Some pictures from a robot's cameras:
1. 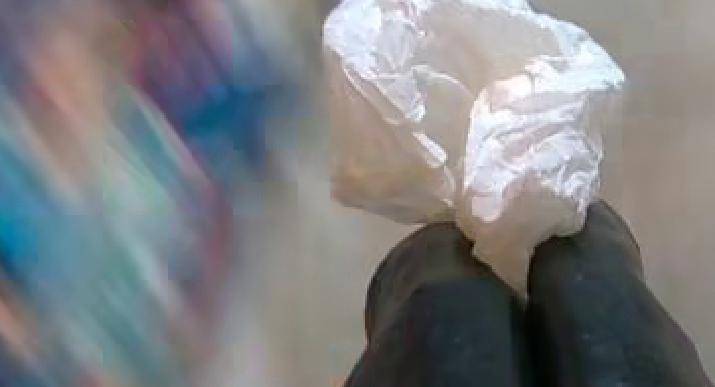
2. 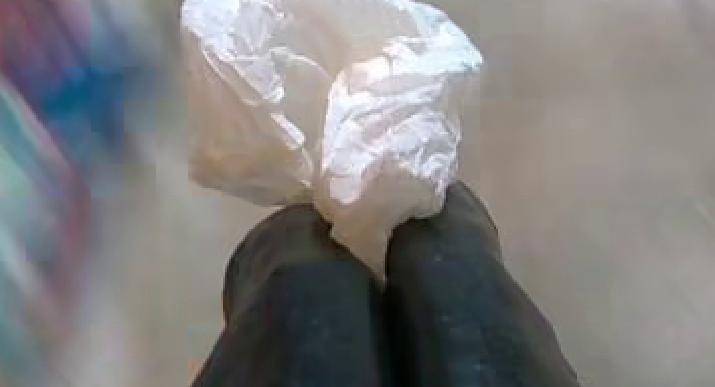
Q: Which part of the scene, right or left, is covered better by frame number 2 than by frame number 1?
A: right
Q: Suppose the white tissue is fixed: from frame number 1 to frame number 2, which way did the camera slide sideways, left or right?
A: right
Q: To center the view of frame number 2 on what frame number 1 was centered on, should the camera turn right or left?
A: left
